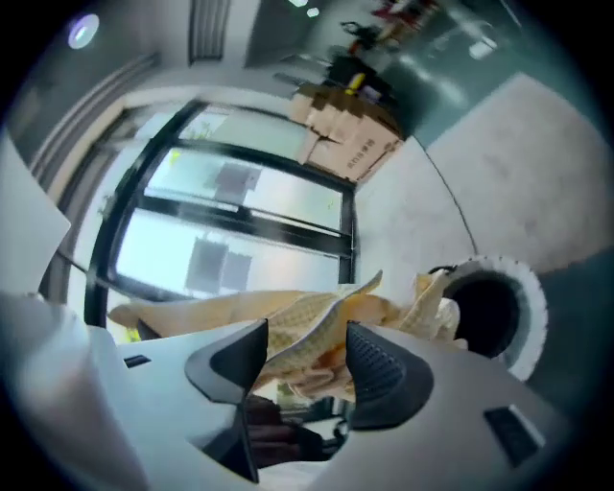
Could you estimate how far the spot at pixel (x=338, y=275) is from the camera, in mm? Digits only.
1414

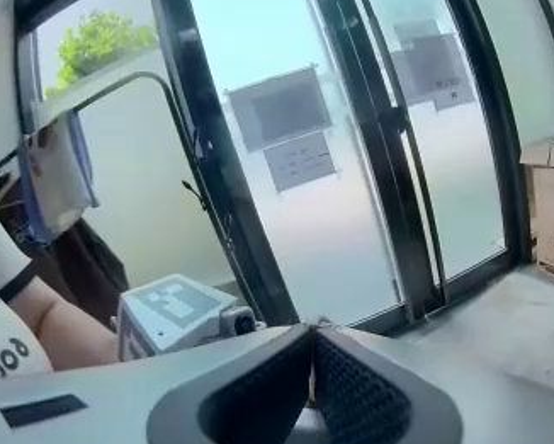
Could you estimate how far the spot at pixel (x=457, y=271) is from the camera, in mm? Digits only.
1299

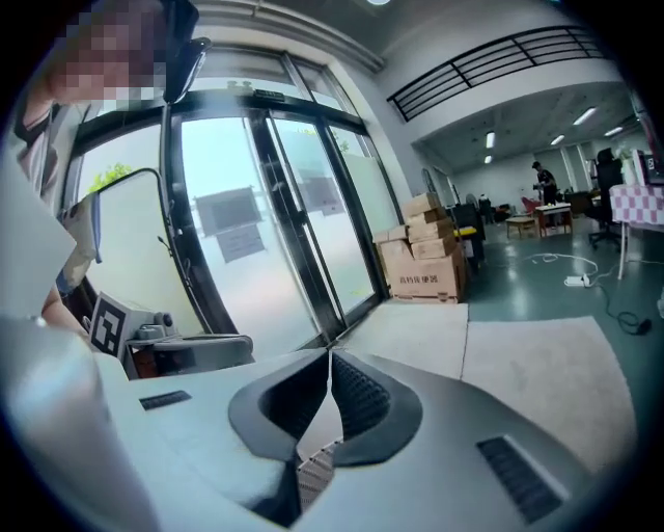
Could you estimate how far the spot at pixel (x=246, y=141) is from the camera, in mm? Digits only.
1025

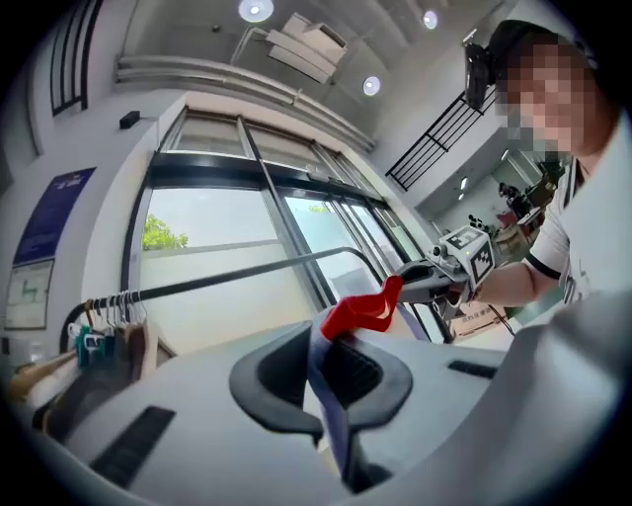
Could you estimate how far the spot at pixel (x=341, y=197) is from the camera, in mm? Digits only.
1800

